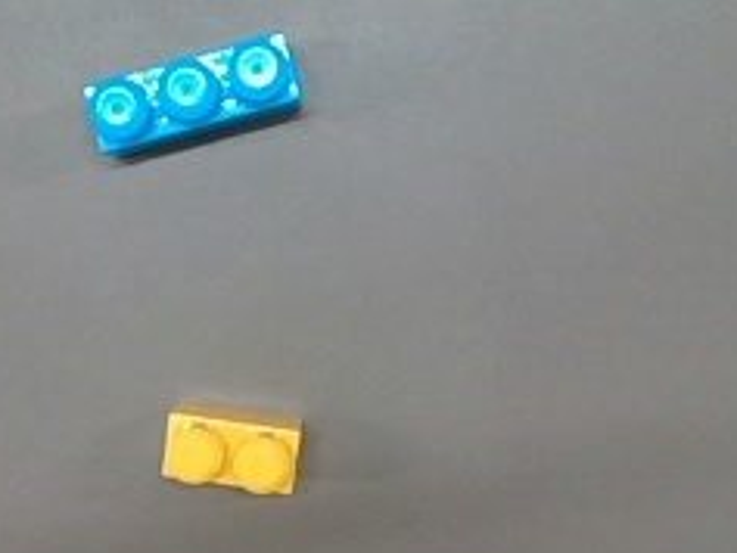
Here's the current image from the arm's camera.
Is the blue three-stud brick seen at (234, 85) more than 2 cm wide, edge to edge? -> Yep
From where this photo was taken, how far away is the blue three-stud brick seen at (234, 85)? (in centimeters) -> 53.1 cm, roughly.
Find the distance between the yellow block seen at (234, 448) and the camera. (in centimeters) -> Approximately 56.5 cm.
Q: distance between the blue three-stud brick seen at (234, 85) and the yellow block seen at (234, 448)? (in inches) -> Roughly 6.5 in in a straight line.
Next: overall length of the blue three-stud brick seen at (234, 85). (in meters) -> Roughly 0.094 m.
